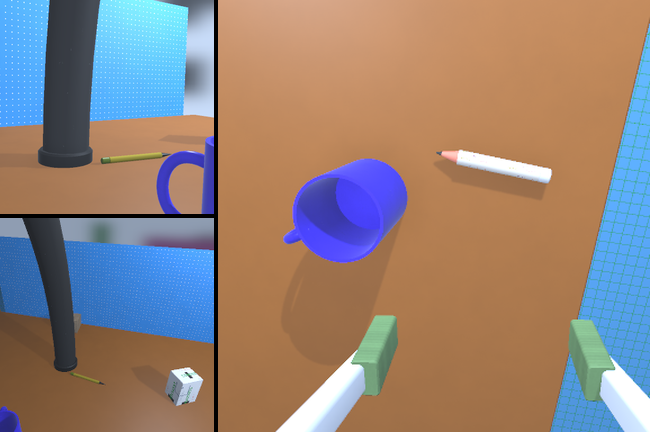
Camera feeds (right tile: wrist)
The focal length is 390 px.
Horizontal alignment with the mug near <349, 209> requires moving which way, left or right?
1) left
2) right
1) left

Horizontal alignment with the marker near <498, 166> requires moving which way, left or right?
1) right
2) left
1) right

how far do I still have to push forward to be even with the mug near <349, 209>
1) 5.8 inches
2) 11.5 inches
2) 11.5 inches

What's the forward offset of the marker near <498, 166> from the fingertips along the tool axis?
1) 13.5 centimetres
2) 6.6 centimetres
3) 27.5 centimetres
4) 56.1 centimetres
3) 27.5 centimetres

